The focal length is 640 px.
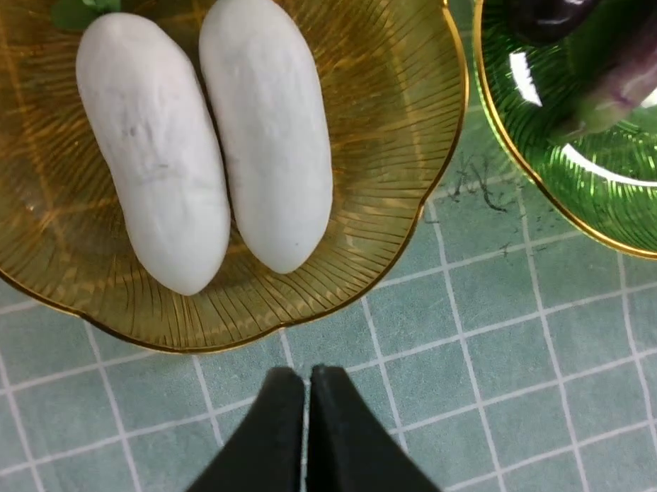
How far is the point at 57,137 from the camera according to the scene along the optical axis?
1.035 feet

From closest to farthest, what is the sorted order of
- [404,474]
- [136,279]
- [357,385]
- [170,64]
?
[404,474] → [170,64] → [136,279] → [357,385]

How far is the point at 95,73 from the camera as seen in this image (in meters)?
0.268

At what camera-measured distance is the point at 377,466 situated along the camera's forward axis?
0.267ft

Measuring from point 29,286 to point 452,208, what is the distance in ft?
0.710

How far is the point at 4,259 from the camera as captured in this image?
0.920ft

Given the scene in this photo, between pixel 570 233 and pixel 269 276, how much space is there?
0.168 metres

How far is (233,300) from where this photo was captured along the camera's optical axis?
321 mm

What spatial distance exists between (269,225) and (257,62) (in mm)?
72

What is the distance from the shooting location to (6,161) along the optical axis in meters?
0.303

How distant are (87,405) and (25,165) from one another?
125 mm

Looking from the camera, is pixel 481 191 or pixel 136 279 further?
pixel 481 191

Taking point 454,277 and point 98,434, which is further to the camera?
point 454,277

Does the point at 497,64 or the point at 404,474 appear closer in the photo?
the point at 404,474

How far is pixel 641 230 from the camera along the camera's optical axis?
1.152 ft

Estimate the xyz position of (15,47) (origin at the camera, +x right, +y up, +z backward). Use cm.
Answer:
(-15.0, 9.5, -30.2)

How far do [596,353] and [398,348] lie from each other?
0.115 meters

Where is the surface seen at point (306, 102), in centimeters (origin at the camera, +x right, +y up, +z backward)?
(-1.0, 6.4, -28.7)

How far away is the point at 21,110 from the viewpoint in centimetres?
31.0

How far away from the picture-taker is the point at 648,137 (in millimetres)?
371

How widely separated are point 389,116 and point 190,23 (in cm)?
11.2

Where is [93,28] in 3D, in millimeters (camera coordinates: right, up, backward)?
(-102, 95, -276)

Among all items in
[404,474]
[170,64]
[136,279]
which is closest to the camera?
[404,474]
